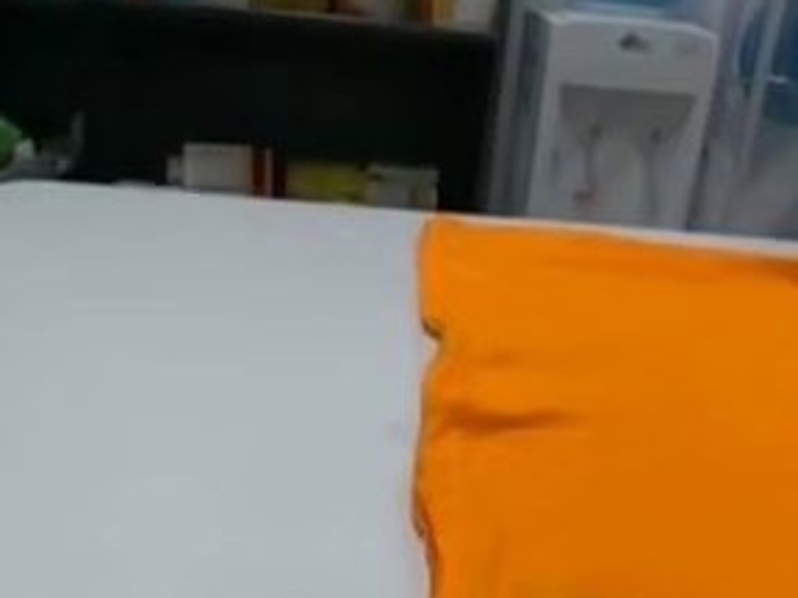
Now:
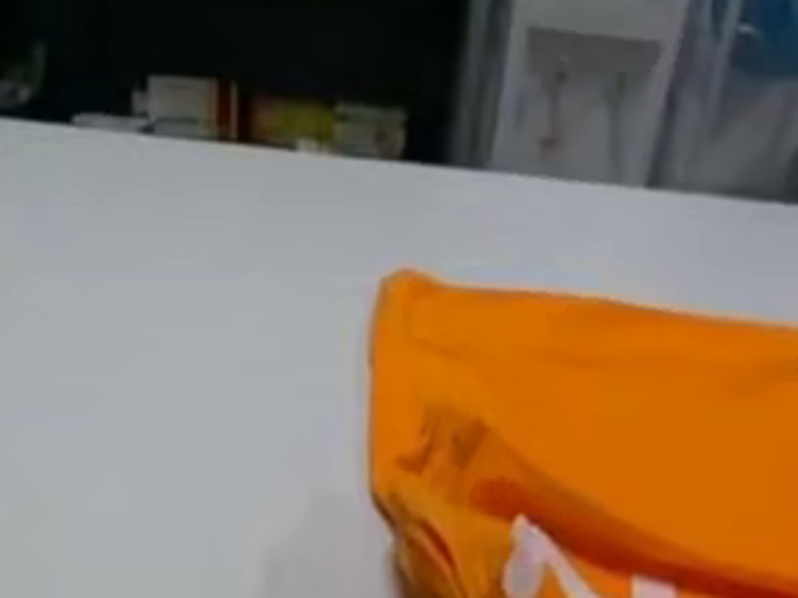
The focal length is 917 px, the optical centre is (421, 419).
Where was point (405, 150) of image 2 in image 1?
[439, 206]
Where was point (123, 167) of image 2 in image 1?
[185, 226]
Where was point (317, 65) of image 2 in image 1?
[349, 128]
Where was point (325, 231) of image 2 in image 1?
[397, 284]
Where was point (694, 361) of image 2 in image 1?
out of view
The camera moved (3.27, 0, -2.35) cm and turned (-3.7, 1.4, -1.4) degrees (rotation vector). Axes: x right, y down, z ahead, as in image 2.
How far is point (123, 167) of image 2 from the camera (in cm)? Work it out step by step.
Match in image 1: (185, 226)
Lens distortion: small
Without the rotation = (185, 226) rotated by (3.7, -1.4, 1.4) degrees = (163, 156)
Disparity in x = 163 - 123 = 40 px
Pixels from centre = 163 - 421 = -258 px
Depth = (focal length * move right - pixels from centre * move ahead) / disparity = (917 * 3.27 - (-258) * (-2.35)) / 40 = (2998.59 - 606.3) / 40 = 2392.29 / 40 = 59.8 cm
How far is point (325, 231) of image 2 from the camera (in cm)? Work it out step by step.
Match in image 1: (397, 284)
Lens distortion: small
Without the rotation = (397, 284) rotated by (3.7, -1.4, 1.4) degrees = (378, 222)
Disparity in x = 378 - 325 = 53 px
Pixels from centre = 378 - 421 = -43 px
Depth = (focal length * move right - pixels from centre * move ahead) / disparity = (917 * 3.27 - (-43) * (-2.35)) / 53 = (2998.59 - 101.05) / 53 = 2897.54 / 53 = 54.7 cm
